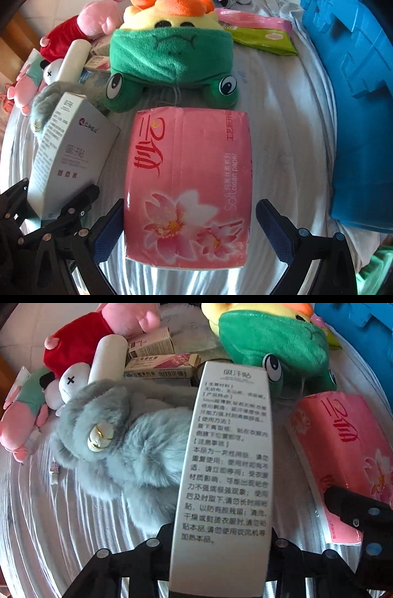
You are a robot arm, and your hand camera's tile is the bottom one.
To pick up the white box near 227,474, how wide is it across? 3.9 cm
Need depth of the white box near 227,474 from the camera. 7.2 cm
